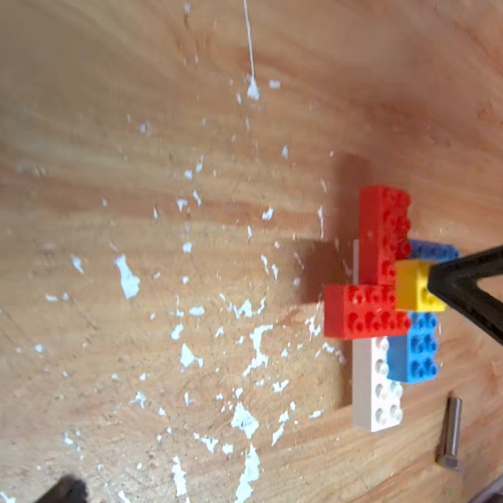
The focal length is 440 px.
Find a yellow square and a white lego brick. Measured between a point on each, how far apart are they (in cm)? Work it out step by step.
Yellow square: pixel (416, 298), depth ≈ 30.4 cm
White lego brick: pixel (376, 393), depth ≈ 32.2 cm
Gap across the image ≈ 7.1 cm
Depth gap = 32.2 - 30.4 = 1.8 cm
Distance = √(gap across the image² + depth gap²) = √(7.1² + 1.8²) = 7.3 cm
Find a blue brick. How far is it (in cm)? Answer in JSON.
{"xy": [412, 350], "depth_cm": 32.4}
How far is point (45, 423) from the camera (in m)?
0.19
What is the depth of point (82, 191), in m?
0.21
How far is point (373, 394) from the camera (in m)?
0.32
